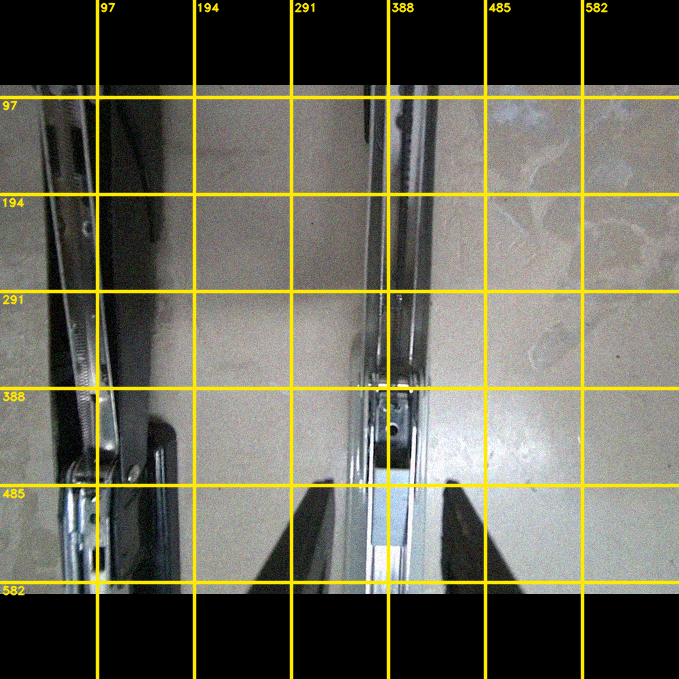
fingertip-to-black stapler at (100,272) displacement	Left by 4 inches; up by 2 inches; forward by 2 inches
